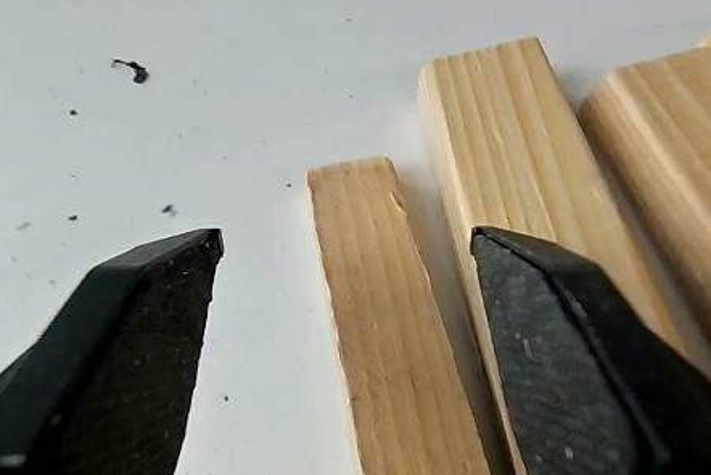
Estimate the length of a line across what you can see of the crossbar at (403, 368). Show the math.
True size ~ 2.5 cm
Edge pixels: (344, 384), (455, 355)
Size in pixels = sqrt((455 - 344)**2 + (384 - 355)**2) = 115 px
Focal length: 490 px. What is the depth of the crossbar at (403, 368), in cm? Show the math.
Depth = focal length * true size / size in pixels = 490 * 2.5 / 115 = 10.7 cm
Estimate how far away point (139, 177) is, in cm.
13.7
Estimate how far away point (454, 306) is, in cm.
11.8
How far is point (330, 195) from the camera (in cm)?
13.2
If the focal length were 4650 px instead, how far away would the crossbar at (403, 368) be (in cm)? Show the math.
Depth = focal length * true size / size in pixels = 4650 * 2.5 / 115 = 101.1 cm
